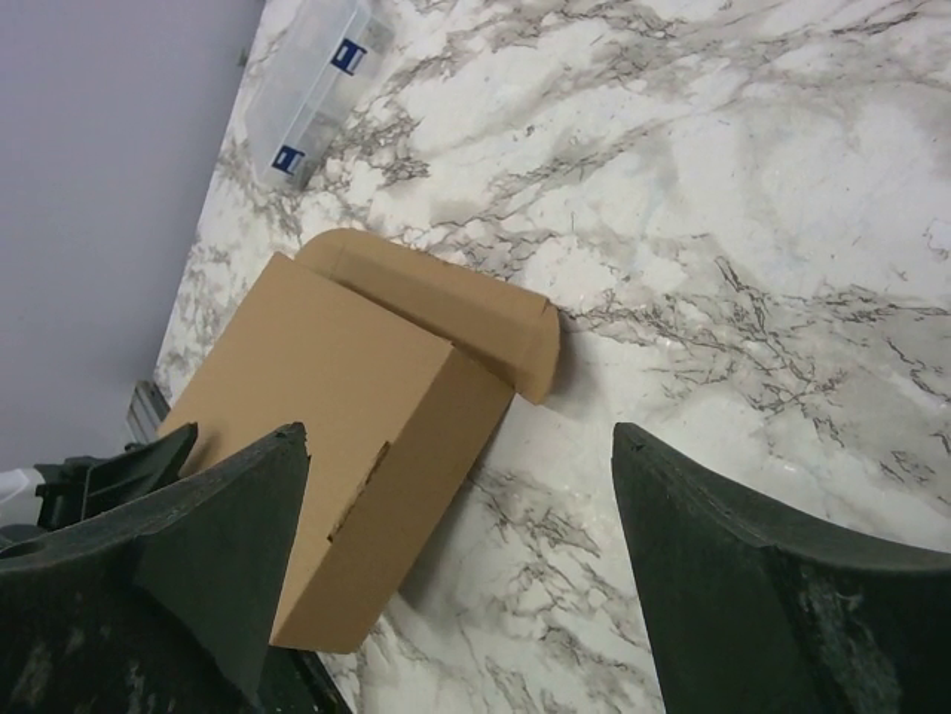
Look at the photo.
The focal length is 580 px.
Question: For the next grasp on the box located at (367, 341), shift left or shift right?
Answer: Left

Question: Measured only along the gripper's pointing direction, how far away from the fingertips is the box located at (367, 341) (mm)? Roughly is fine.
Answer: About 152 mm

